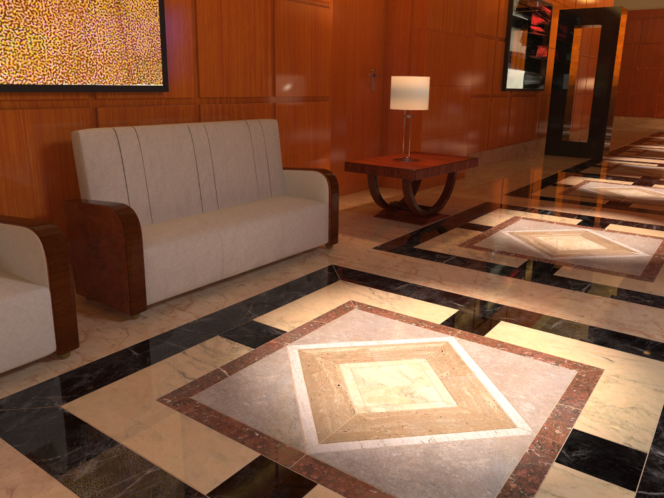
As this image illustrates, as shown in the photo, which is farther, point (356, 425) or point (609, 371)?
point (609, 371)

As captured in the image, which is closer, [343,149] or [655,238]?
[655,238]

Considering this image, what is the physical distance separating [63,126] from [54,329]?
4.40ft

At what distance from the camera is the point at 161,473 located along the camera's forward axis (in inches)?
71.1

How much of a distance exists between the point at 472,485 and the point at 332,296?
5.45ft

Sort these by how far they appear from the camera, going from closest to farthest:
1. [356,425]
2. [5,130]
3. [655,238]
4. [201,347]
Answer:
[356,425], [201,347], [5,130], [655,238]

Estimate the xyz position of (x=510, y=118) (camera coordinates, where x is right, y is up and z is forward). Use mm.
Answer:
(2873, 1721, 9240)

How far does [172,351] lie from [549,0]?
9719 mm

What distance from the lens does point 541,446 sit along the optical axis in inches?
77.8

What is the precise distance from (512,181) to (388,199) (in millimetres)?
2166

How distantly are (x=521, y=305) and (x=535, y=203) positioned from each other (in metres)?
3.09

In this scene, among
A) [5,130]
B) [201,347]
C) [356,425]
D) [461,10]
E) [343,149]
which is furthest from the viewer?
[461,10]

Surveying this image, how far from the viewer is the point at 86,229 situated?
2.99m

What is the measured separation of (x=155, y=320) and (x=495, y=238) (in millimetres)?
2829

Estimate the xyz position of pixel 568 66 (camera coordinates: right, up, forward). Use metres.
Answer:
(4.10, 2.77, 9.97)

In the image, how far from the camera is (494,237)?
4712 millimetres

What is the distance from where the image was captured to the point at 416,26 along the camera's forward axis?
6304 millimetres

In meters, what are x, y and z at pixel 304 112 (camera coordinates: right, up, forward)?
(-0.24, 0.99, 4.99)

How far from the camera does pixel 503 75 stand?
8648mm

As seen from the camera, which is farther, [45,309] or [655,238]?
[655,238]

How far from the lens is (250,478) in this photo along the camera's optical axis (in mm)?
1794

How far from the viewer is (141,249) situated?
2888mm

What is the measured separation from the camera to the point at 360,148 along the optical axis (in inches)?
255
